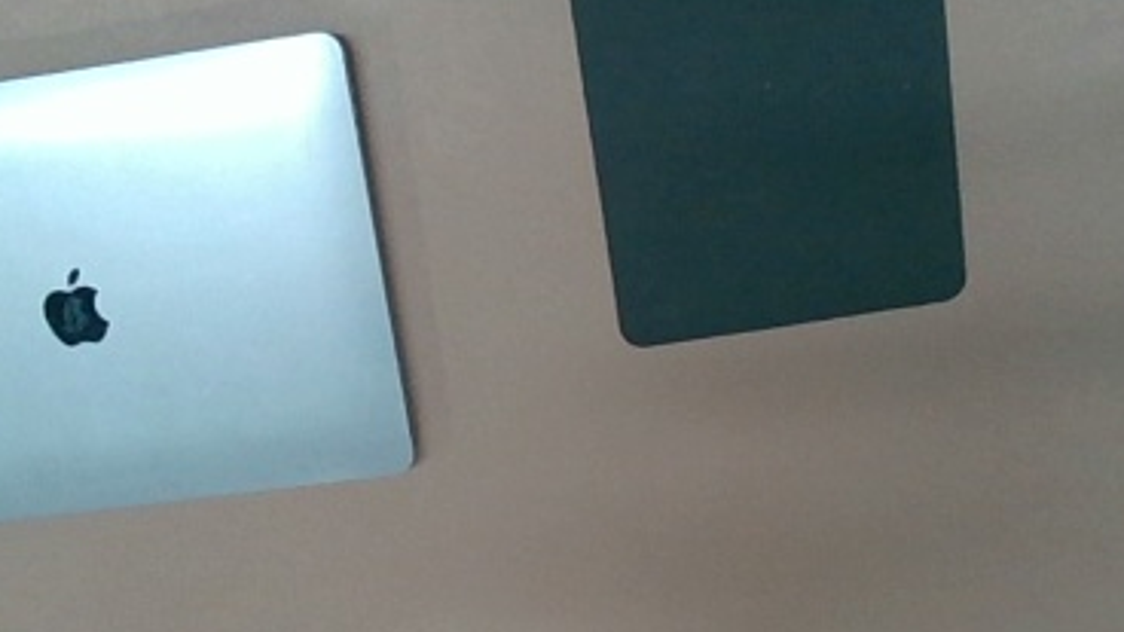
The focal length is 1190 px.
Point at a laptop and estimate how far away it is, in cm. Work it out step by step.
Pixel: (93, 288)
Edges: (31, 77), (98, 508)
Apparent span = √((98 − 31)² + (508 − 77)²) = 436 px
True span ≈ 21.1 cm
Depth = focal length × true span ÷ apparent span = 1190 × 21.1 ÷ 436 = 57.6 cm
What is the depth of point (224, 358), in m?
0.570
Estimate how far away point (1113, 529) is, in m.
0.589
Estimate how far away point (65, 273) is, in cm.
56.2
